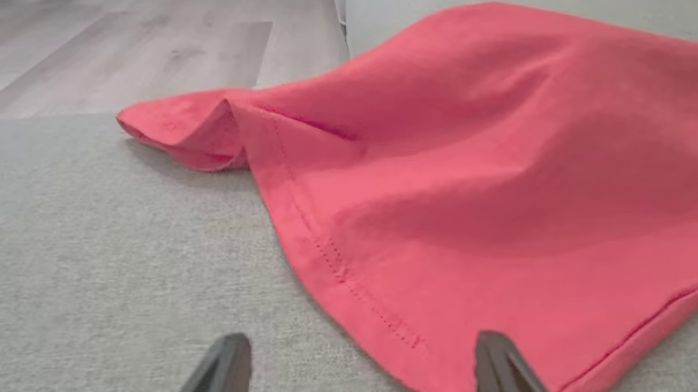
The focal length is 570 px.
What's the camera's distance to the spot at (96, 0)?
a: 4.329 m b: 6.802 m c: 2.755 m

c: 2.755 m

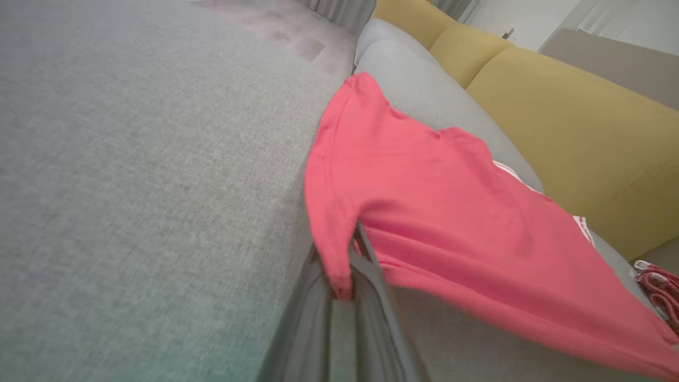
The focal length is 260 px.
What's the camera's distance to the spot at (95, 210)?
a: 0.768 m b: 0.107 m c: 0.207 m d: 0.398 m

b: 0.107 m

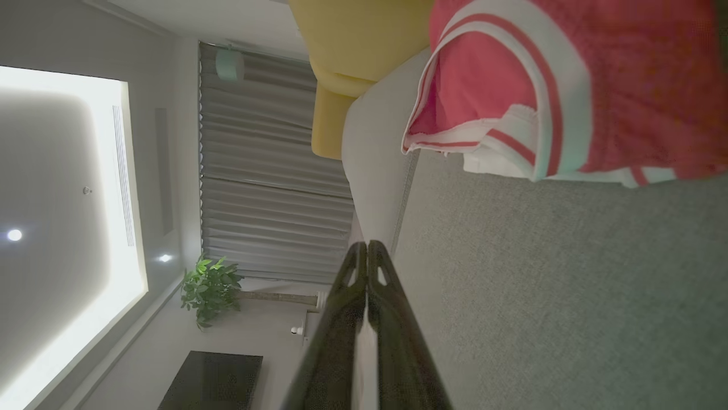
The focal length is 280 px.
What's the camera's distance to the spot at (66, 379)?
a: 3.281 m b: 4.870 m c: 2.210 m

c: 2.210 m

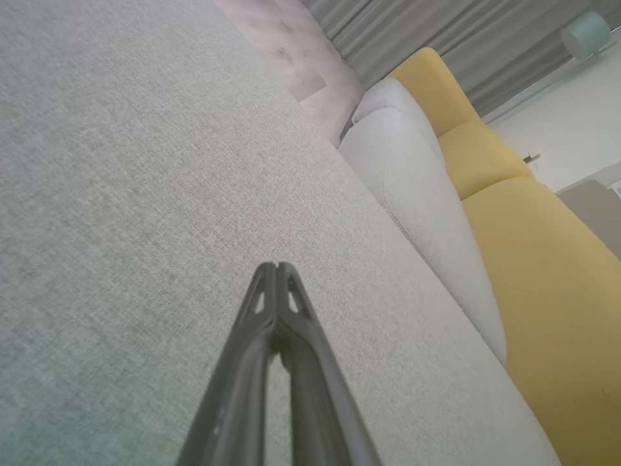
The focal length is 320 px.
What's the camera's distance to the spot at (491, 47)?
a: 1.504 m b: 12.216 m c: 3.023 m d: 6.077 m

c: 3.023 m

